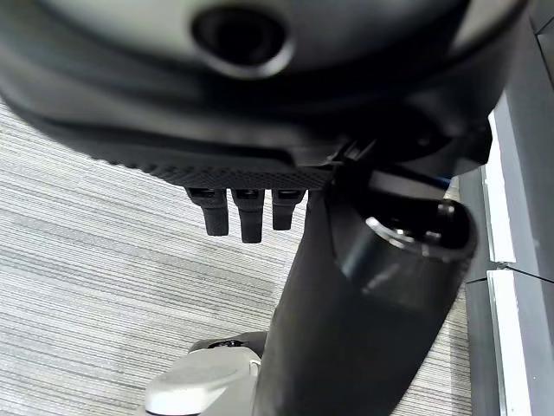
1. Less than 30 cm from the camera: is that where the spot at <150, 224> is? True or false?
false
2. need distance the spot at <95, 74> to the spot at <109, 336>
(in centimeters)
56.9 cm
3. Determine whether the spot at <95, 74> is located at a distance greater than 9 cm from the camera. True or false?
false
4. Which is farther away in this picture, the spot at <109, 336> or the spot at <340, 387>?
the spot at <109, 336>
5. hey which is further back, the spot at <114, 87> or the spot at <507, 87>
the spot at <507, 87>
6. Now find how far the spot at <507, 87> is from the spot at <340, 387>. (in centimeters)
89.3 cm
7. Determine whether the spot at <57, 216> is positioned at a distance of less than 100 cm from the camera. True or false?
true
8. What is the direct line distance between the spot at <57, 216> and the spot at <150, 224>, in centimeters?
16.9 cm
